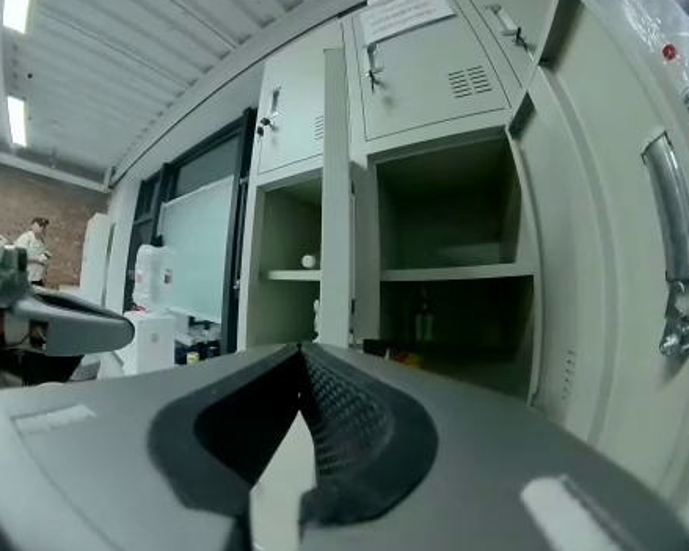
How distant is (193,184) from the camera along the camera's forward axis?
2.170m

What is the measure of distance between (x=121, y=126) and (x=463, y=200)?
3.570m

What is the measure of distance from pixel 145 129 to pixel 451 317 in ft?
11.542

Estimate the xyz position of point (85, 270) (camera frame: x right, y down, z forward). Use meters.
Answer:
(-3.707, 0.143, 2.255)

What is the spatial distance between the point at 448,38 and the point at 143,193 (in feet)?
13.372

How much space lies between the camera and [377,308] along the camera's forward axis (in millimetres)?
391

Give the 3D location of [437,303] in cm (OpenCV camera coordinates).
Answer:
(27.2, 8.7, 70.3)

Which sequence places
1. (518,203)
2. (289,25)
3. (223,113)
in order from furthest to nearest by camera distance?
(223,113)
(289,25)
(518,203)

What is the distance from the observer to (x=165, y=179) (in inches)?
92.11

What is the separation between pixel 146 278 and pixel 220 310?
60.9 cm

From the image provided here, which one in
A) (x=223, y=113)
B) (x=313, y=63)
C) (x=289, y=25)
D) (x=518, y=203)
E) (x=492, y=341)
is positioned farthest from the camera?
(x=223, y=113)

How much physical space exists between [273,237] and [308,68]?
46.5 centimetres

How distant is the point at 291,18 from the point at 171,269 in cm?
195.4

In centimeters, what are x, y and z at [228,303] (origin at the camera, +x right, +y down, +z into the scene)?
(-77.7, 21.5, 150.1)

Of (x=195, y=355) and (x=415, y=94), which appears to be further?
(x=195, y=355)

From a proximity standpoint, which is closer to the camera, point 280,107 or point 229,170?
point 280,107

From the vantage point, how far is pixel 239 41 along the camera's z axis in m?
1.118

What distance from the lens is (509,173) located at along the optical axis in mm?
410

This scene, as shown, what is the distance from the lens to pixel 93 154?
6.838ft

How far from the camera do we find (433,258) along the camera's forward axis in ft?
2.368

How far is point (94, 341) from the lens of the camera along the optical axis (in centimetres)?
12.7

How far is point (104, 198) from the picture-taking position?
2.711 meters
